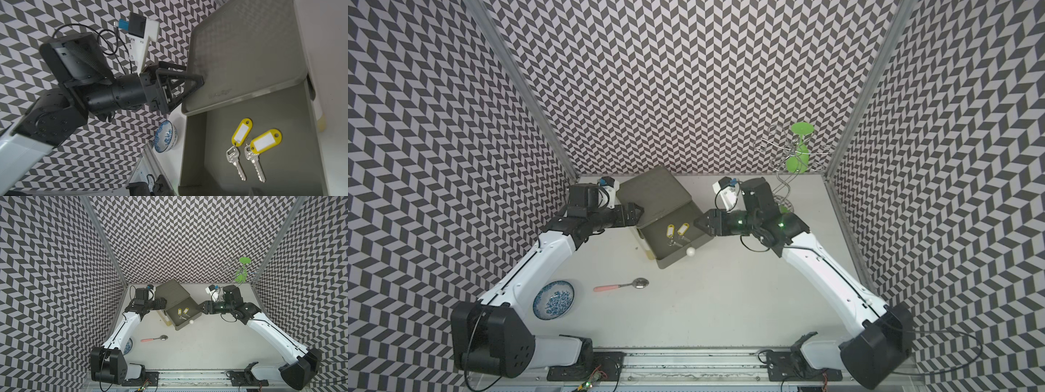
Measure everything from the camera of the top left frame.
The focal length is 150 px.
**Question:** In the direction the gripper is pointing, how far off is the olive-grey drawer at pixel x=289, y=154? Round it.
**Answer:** 0.09 metres

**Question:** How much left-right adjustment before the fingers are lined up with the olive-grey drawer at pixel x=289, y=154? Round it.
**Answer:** 0.12 metres right

